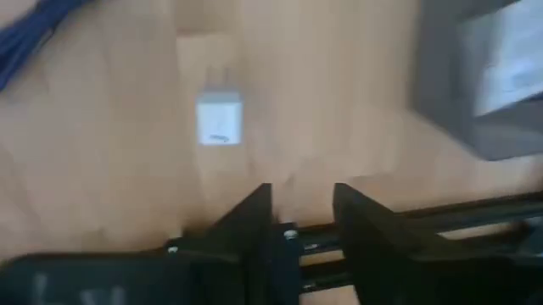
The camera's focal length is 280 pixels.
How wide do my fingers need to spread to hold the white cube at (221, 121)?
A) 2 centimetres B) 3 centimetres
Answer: B
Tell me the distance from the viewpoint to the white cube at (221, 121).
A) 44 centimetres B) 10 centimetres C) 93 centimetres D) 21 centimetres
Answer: D
